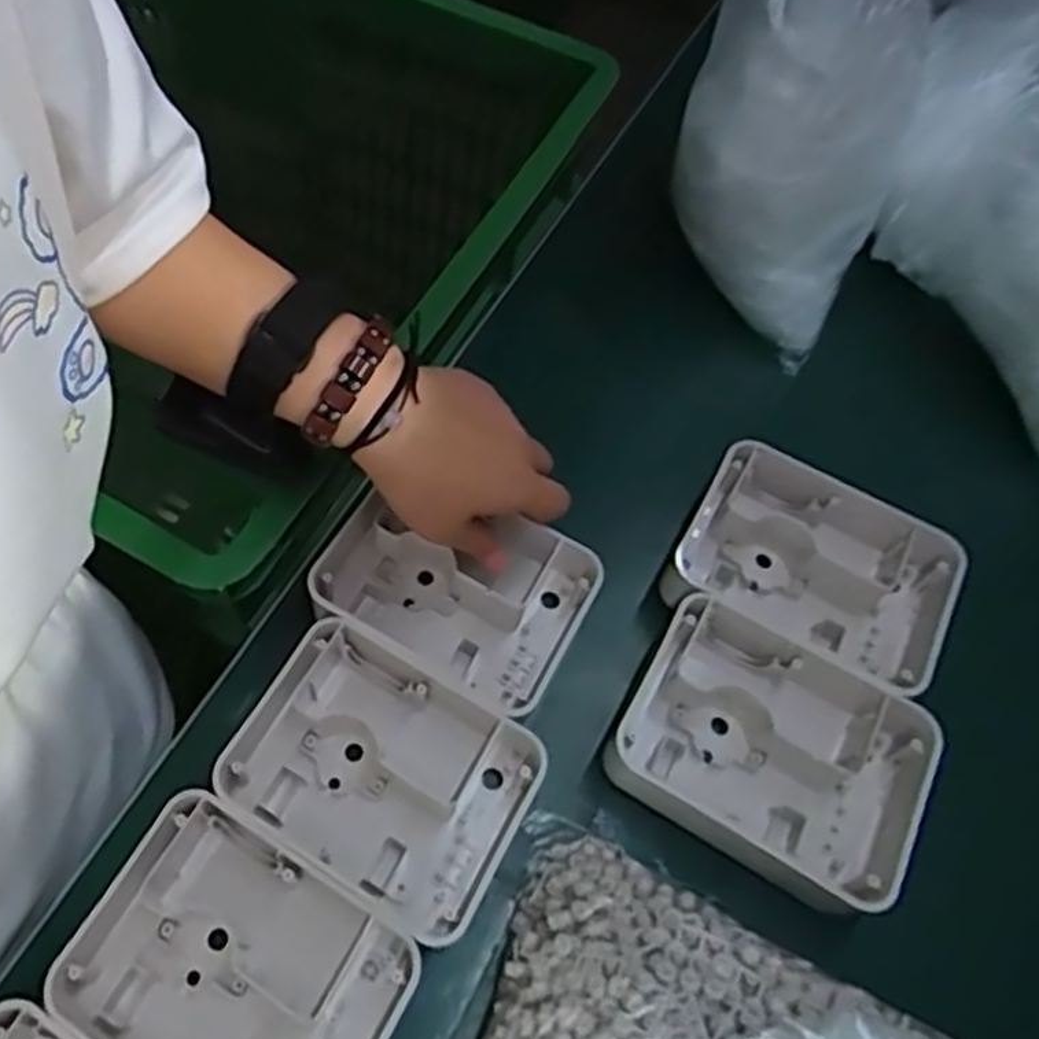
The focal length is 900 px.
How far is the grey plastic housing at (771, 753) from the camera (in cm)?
42.8
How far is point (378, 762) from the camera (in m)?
0.40
